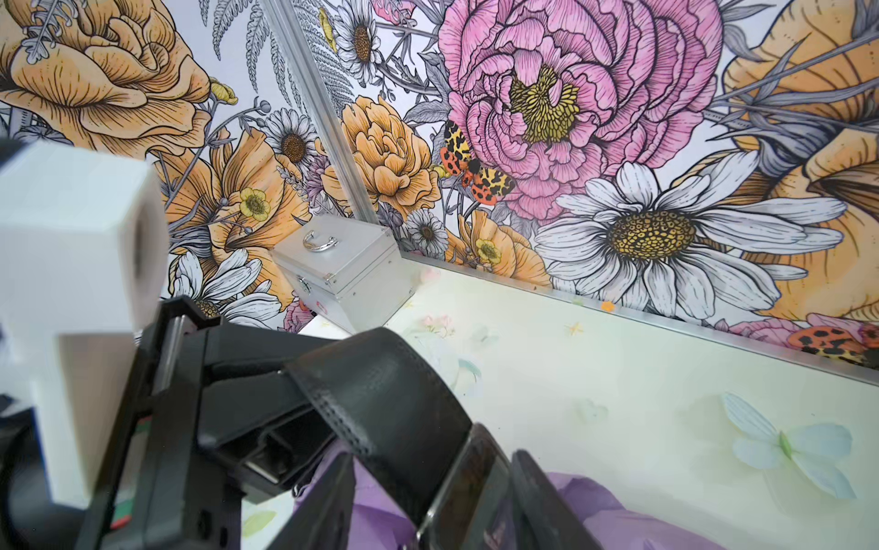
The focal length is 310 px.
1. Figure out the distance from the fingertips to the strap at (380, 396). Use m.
0.026 m
